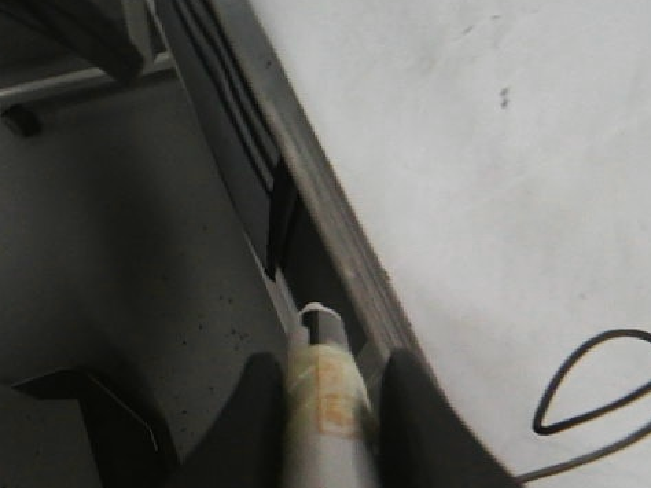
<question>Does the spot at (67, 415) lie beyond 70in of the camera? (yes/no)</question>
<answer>no</answer>
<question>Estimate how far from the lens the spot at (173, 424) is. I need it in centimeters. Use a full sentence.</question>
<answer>The range from the camera to the spot at (173, 424) is 113.4cm.</answer>
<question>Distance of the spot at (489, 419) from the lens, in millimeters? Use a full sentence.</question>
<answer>The camera sees the spot at (489, 419) at a depth of 266mm.</answer>
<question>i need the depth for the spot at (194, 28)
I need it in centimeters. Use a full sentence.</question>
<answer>The spot at (194, 28) appears at a camera distance of 61.5cm.</answer>
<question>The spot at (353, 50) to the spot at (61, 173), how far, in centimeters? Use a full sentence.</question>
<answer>A straight line from the spot at (353, 50) to the spot at (61, 173) would be 111.4cm long.</answer>
